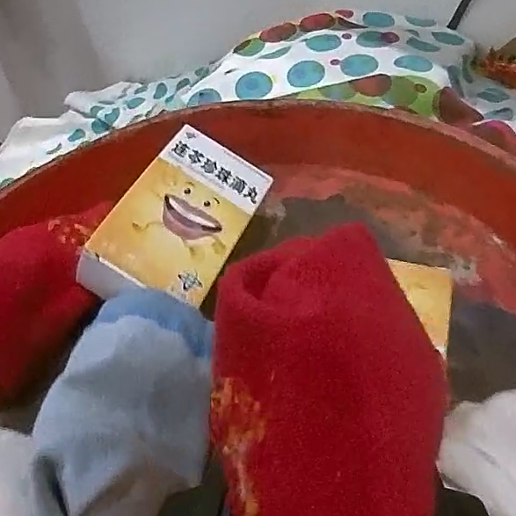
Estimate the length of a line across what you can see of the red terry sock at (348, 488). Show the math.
Real size ≈ 3.3 cm
Endpoints: (231, 505), (435, 476)
Apparent size = √((435 - 231)² + (505 - 476)²) = 206 px
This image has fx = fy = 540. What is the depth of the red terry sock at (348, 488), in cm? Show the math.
Depth = focal length × real size / apparent size = 540 × 3.3 / 206 = 8.7 cm
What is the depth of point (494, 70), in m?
0.343
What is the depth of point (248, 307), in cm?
8.5
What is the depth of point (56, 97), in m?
0.865
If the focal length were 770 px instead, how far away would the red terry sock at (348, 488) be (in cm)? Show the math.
Depth = focal length × real size / apparent size = 770 × 3.3 / 206 = 12.3 cm
